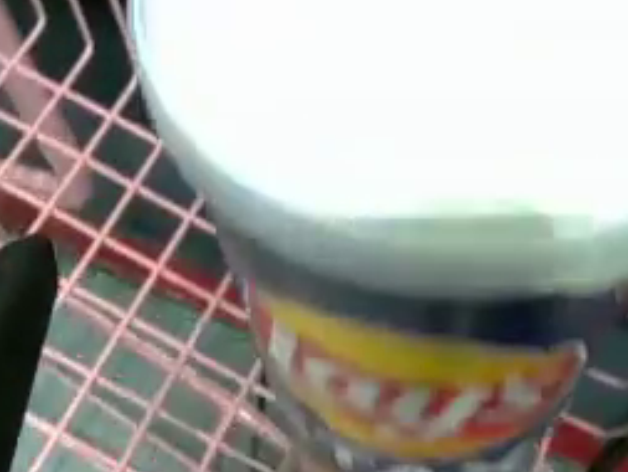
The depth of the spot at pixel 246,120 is 8.7 cm.
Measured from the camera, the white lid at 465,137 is 8.5 cm away.
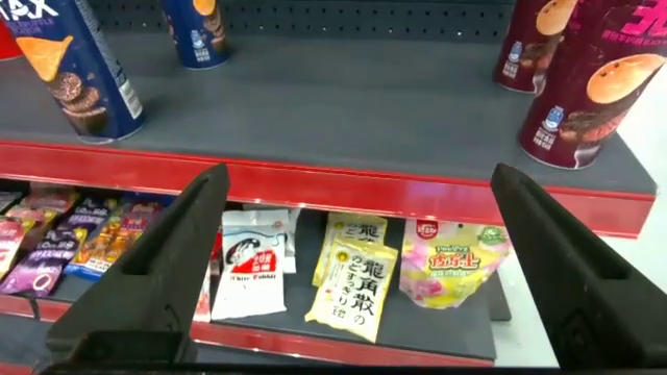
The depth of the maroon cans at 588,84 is 24.9 cm.
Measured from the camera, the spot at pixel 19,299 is 68.3 cm away.
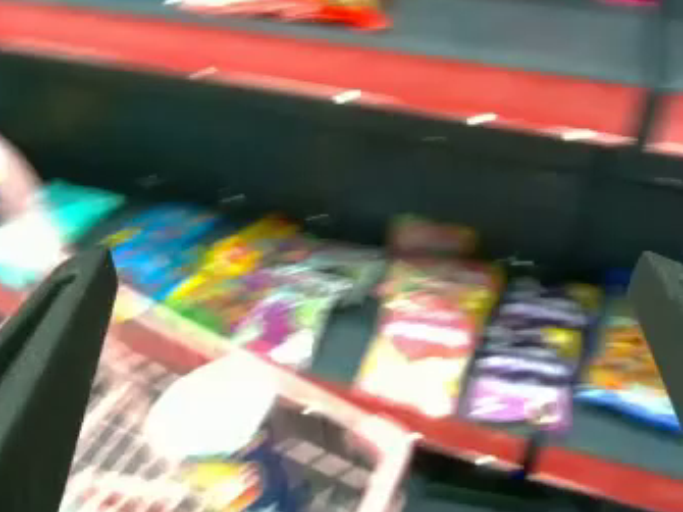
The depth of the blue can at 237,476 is 39.5 cm.
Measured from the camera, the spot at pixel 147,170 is 106.2 cm away.
